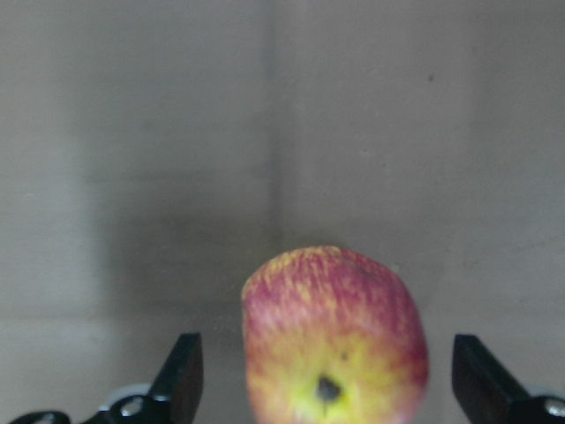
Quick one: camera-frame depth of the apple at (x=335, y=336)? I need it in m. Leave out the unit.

0.120

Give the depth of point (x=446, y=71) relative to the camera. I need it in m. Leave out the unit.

0.158

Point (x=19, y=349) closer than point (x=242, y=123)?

No

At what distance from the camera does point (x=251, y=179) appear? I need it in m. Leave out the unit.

0.170

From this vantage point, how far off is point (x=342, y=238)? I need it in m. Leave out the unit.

0.174

